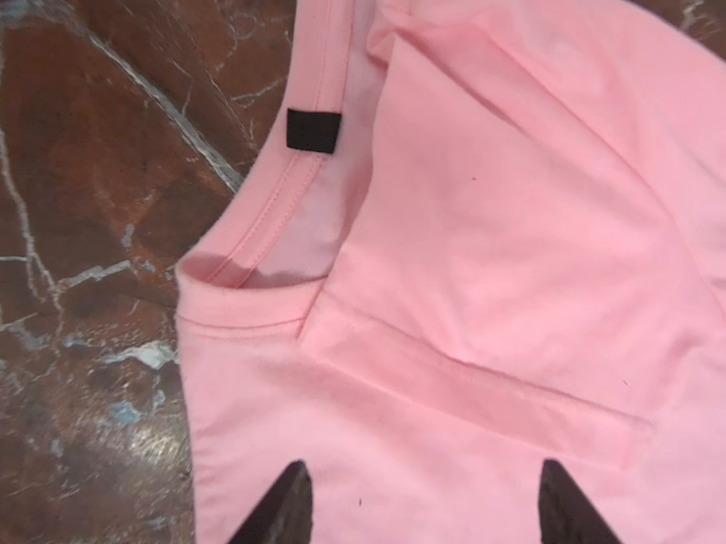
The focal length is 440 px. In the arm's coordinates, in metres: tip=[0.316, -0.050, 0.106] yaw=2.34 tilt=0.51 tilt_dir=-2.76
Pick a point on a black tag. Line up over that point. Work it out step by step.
Black tag: at (309, 125)
Spot straight below the gripper: (370, 362)
Error right in the image ≈ -0.026 m
Error up in the image ≈ 0.093 m
Image right, in the arm's axes = (cos(yaw), sin(yaw)) = (cos(2.34), sin(2.34)) = (-0.696, 0.718)
Image up, in the arm's axes = (-sin(yaw), cos(yaw)) = (-0.718, -0.696)
Move = error right × image right + error up × image up = -0.026 × (-0.696, 0.718) + 0.093 × (-0.718, -0.696) = (-0.049, -0.083) m
Target = tip + move = (0.316, -0.050) + (-0.049, -0.083) = (0.267, -0.133) m
Length of the move = √((-0.049)² + (-0.083)²) = 0.096 m
Lined up before the move (within 0.02 m)? 0.096 ≥ 0.02, so no
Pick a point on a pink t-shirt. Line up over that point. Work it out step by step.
Pink t-shirt: at (594, 259)
Spot straight below the gripper: (370, 362)
Error right in the image ≈ 0.105 m
Error up in the image ≈ 0.040 m
Image right, in the arm's axes = (cos(yaw), sin(yaw)) = (cos(2.34), sin(2.34)) = (-0.696, 0.718)
Image up, in the arm's axes = (-sin(yaw), cos(yaw)) = (-0.718, -0.696)
Move = error right × image right + error up × image up = 0.105 × (-0.696, 0.718) + 0.040 × (-0.718, -0.696) = (-0.102, 0.048) m
Target = tip + move = (0.316, -0.050) + (-0.102, 0.048) = (0.214, -0.002) m
Length of the move = √((-0.102)² + 0.048²) = 0.113 m
Lined up before the move (within 0.02 m)? 0.113 ≥ 0.02, so no
